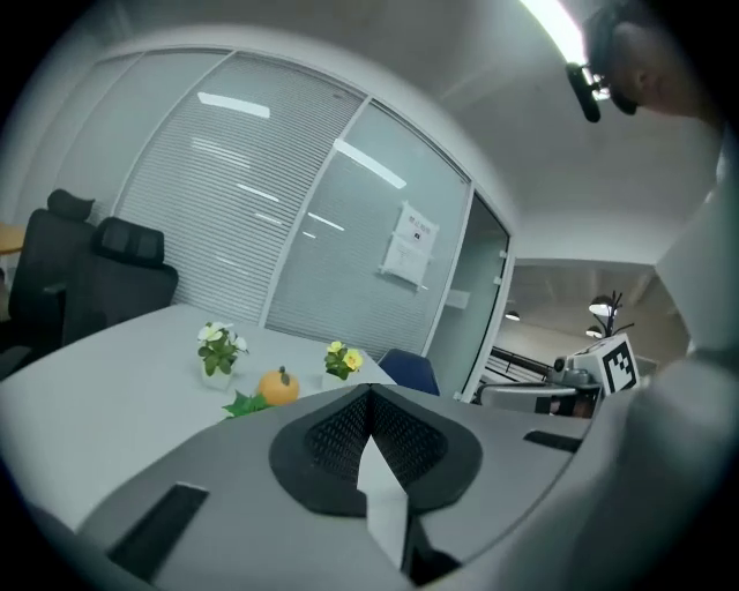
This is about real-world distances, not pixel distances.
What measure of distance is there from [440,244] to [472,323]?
1.122 metres

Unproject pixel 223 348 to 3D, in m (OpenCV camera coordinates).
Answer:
(-0.292, 0.102, 0.284)

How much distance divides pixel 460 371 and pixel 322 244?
1.898 m

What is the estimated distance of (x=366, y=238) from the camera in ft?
3.222

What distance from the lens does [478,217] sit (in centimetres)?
163.1

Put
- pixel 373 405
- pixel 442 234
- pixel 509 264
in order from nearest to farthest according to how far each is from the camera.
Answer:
1. pixel 373 405
2. pixel 442 234
3. pixel 509 264

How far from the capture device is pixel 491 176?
141.8cm

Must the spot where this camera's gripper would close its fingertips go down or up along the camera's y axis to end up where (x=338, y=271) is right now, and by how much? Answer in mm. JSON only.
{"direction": "up", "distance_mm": 195}

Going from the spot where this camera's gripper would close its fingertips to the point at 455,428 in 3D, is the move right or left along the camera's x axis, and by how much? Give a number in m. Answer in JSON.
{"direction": "right", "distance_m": 0.024}

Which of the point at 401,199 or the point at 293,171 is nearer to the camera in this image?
the point at 293,171

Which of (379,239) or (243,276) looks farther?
(379,239)

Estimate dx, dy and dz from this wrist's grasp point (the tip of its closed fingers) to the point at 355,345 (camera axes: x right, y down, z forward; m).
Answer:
(-0.092, 0.241, 0.927)

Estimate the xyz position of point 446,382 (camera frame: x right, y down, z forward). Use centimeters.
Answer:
(89.5, 98.7, 180.5)

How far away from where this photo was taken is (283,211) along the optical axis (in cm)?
76.8

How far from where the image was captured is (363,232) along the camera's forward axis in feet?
3.177

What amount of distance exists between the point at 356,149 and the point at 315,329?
3.629ft

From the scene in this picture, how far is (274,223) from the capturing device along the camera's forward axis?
75.9cm

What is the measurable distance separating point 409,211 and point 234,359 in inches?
46.40

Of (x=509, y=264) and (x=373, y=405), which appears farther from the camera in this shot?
(x=509, y=264)

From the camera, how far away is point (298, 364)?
22.94 inches

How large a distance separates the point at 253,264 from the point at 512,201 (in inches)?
106.34

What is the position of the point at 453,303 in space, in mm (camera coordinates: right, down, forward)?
(1043, 68, 2033)

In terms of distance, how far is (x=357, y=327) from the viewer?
103.0cm

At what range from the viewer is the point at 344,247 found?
93.8 cm

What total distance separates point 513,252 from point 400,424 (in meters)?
2.493

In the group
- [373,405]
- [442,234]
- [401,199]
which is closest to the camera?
[373,405]

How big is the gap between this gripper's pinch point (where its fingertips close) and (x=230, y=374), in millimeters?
383
